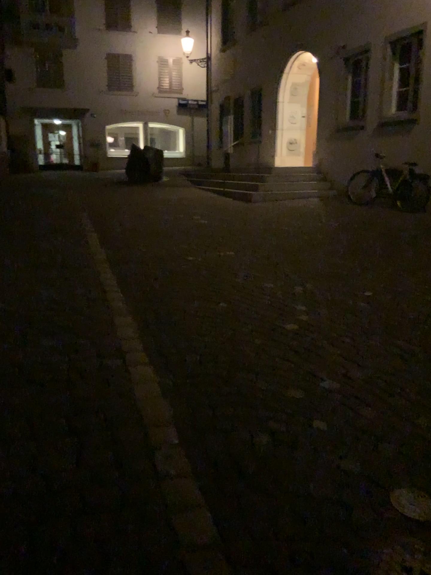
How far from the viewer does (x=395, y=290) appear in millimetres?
4383

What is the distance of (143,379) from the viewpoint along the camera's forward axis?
2707 mm

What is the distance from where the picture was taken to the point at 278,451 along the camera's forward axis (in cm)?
213

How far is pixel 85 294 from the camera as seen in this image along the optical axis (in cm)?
413

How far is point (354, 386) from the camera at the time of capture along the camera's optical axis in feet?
8.81

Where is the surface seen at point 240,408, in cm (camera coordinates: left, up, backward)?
(-13, -66, -246)

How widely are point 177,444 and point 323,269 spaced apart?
3215 mm

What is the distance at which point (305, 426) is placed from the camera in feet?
7.60

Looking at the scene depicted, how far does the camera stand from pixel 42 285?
431cm

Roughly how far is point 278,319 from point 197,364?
95cm

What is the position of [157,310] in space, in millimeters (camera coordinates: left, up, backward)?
(463, -232, -3859)

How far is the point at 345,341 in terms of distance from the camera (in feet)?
10.8

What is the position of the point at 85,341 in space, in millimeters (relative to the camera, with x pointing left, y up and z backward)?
(859, -400, -3182)

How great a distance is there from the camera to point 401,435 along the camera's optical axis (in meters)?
2.24

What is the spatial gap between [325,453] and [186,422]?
68 cm
